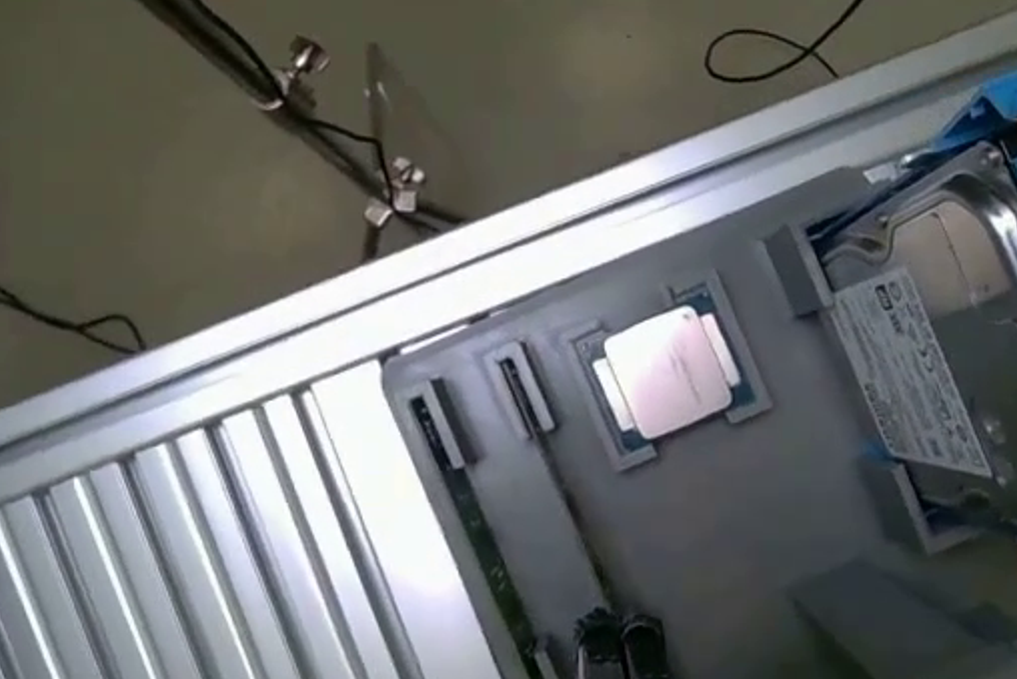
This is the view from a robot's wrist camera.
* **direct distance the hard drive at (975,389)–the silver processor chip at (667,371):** 11.5cm
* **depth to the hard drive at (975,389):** 19.8cm
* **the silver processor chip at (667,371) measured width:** 4.8cm
